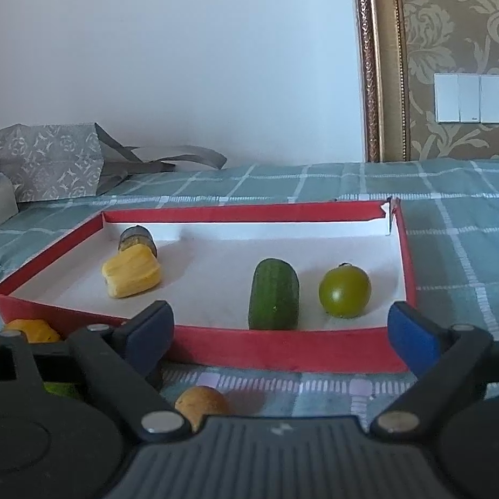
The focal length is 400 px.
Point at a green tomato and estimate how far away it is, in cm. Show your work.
Location: (345, 292)
Endpoints: (344, 263), (344, 318)
Apparent size = 318 - 263 = 55 px
Physical size ≈ 3.6 cm
Distance from the camera = focal length · physical size / apparent size = 400 · 3.6 / 55 = 26.2 cm
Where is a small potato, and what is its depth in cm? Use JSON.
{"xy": [201, 404], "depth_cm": 17.7}
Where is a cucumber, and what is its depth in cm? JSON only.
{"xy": [274, 301], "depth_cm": 24.3}
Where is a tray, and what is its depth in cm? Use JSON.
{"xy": [293, 350], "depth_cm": 20.9}
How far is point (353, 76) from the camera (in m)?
0.774
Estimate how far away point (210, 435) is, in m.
0.053
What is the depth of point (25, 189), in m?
0.585
